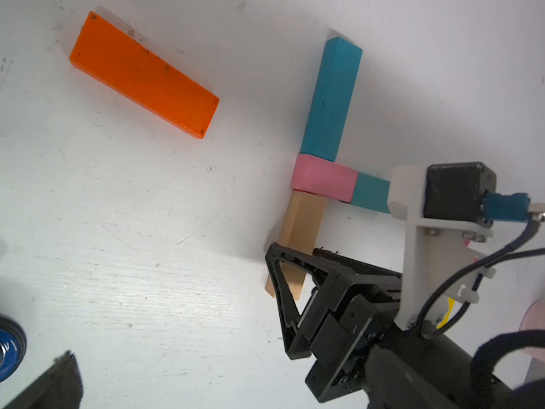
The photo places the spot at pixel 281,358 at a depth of 11.7 inches.
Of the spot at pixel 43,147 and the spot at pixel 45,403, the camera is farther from the spot at pixel 43,147.
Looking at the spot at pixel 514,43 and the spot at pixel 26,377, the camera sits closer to the spot at pixel 26,377.
